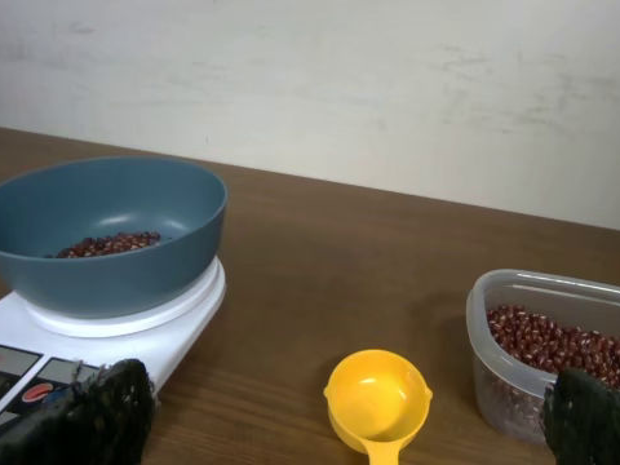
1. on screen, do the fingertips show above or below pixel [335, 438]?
above
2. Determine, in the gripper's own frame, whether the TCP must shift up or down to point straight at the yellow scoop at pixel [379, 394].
down
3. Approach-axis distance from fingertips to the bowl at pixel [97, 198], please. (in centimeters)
27 centimeters
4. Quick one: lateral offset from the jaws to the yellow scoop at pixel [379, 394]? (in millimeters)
17 millimeters right
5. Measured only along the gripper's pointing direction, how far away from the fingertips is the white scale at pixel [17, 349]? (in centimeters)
15 centimeters
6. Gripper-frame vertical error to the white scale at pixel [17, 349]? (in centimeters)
12 centimeters down
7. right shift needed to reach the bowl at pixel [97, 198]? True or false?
false
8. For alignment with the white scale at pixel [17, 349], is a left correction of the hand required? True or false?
true
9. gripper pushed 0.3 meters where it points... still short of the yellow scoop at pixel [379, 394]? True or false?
false
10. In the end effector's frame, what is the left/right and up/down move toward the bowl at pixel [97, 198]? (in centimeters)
23 centimeters left, then 5 centimeters down
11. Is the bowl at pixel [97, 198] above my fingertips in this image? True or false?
true
